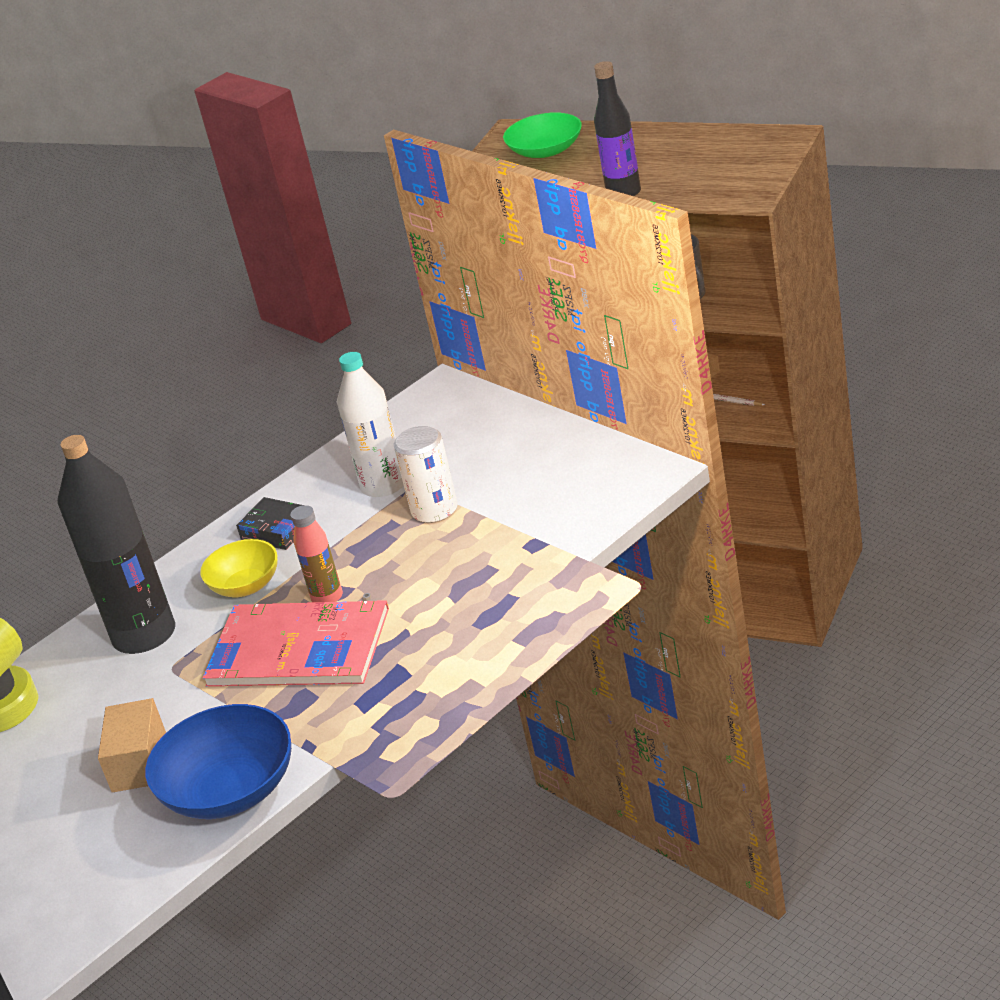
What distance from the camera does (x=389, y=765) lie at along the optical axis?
91.99 inches

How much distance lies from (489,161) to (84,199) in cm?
350.4

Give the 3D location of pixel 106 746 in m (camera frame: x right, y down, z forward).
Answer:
(-0.470, 0.295, 2.367)

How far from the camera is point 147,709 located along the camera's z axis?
2409 millimetres

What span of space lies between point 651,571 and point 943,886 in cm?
77.3

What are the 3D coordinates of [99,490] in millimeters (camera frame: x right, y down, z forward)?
(-499, -12, 2466)

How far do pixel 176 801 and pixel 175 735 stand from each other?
90mm

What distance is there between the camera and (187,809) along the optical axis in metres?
2.263

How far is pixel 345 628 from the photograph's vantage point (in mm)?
2537

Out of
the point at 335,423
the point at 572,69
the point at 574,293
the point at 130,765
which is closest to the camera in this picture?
the point at 130,765

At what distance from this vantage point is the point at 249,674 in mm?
2497

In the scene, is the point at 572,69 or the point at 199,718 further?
the point at 572,69

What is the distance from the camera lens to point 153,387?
4.978 metres

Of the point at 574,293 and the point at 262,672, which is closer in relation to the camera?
the point at 262,672

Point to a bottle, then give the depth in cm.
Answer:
[368,429], 272.1 cm

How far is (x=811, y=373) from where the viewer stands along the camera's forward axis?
3.504 meters

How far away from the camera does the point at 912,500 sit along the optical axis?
159.60 inches

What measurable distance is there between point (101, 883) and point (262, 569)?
0.562 meters
